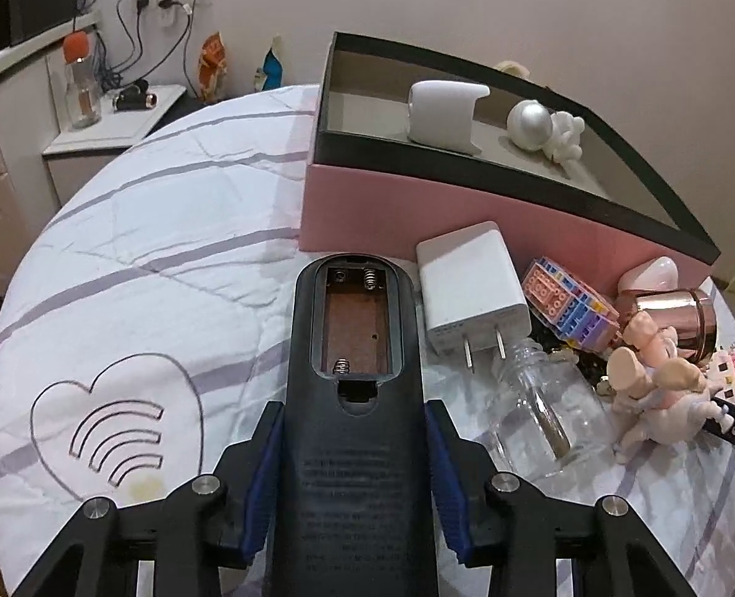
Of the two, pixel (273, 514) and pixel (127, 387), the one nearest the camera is pixel (273, 514).
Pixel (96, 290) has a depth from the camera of 127 millimetres.
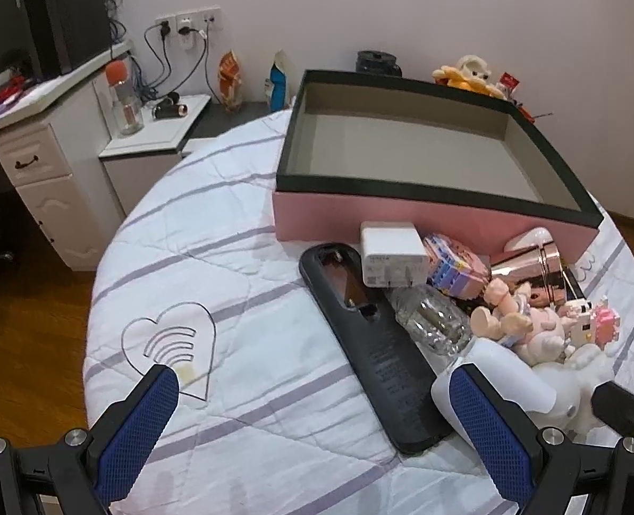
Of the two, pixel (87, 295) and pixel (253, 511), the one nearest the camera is pixel (253, 511).
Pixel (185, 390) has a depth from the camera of 167 millimetres.
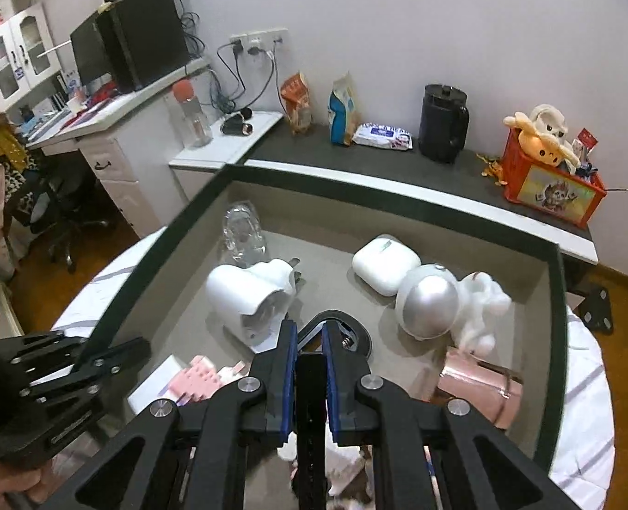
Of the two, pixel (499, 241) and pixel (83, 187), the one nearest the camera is pixel (499, 241).
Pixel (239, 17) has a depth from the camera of 739 millimetres.
